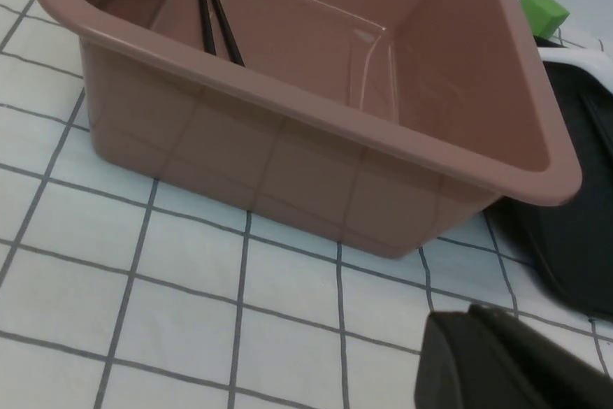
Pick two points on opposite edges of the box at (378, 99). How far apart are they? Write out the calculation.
Physical span ≈ 21.0 cm
Edges: (86, 99), (556, 99)
Apparent span = 556 - 86 = 470 px
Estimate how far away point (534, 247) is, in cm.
33.5
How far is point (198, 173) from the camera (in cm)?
28.2
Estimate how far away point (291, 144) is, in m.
0.248
